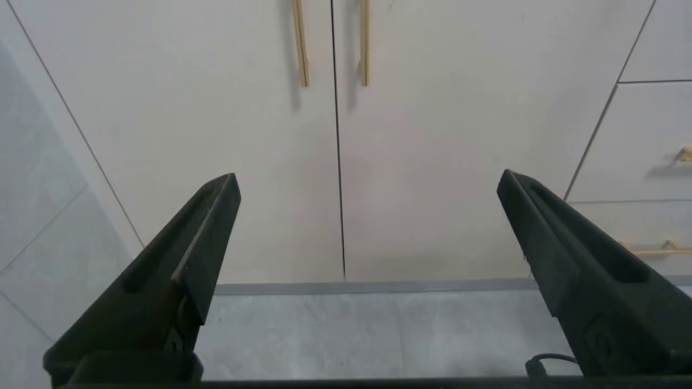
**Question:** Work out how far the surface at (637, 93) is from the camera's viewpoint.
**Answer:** From the look of it, the surface at (637, 93) is 50.2 cm from the camera.

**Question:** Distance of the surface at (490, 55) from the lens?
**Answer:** The range from the camera to the surface at (490, 55) is 47.0 cm.

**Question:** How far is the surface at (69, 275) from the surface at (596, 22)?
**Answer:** From the surface at (69, 275) to the surface at (596, 22) it is 86.0 cm.

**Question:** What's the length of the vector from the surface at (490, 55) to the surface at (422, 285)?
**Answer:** The distance of the surface at (490, 55) from the surface at (422, 285) is about 56.1 cm.

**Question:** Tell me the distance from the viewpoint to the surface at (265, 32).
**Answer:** The surface at (265, 32) sits 45.3 cm from the camera.

